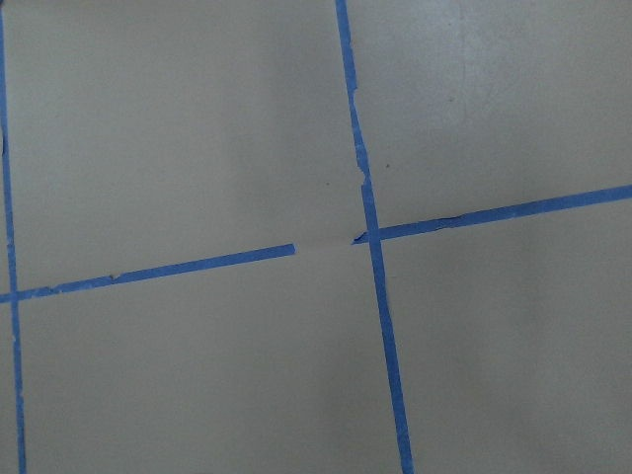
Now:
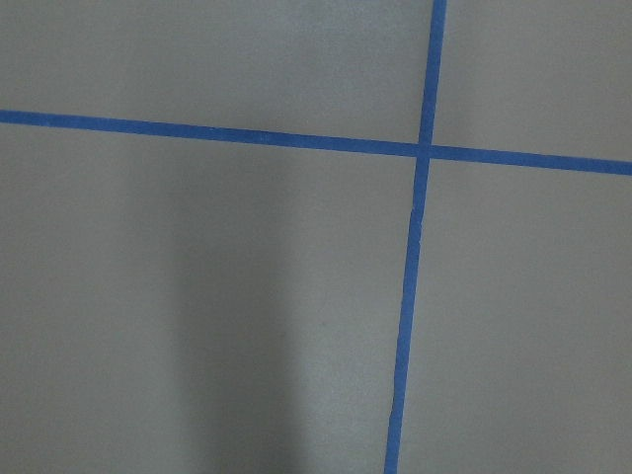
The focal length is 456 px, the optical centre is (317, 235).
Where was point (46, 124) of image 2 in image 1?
[510, 216]
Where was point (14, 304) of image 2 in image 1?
[520, 403]
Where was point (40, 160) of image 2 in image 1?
[513, 251]
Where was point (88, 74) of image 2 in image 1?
[541, 159]
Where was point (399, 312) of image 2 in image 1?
out of view
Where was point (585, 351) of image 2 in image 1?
out of view
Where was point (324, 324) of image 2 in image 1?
out of view
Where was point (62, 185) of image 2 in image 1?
[543, 270]
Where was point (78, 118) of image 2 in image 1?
[542, 203]
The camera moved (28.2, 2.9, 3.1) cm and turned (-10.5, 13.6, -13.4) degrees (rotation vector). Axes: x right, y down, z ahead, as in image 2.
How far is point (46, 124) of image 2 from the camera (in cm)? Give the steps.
In image 1: (510, 216)
Lens distortion: small
Without the rotation = (510, 216) rotated by (10.5, -13.6, 13.4) degrees = (403, 167)
Shift in x = 403 - 46 = 357 px
Pixels from centre = 403 - 317 = 86 px
Depth = (focal length * move right - pixels from centre * move ahead) / shift = (456 * 28.2 - 86 * 3.1) / 357 = (12859.2 - 266.6) / 357 = 12592.6 / 357 = 35.3 cm
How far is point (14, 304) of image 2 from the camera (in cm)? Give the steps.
In image 1: (520, 403)
Lens distortion: small
Without the rotation = (520, 403) rotated by (10.5, -13.6, 13.4) degrees = (365, 332)
Shift in x = 365 - 14 = 351 px
Pixels from centre = 365 - 317 = 48 px
Depth = (focal length * move right - pixels from centre * move ahead) / shift = (456 * 28.2 - 48 * 3.1) / 351 = (12859.2 - 148.8) / 351 = 12710.4 / 351 = 36.2 cm
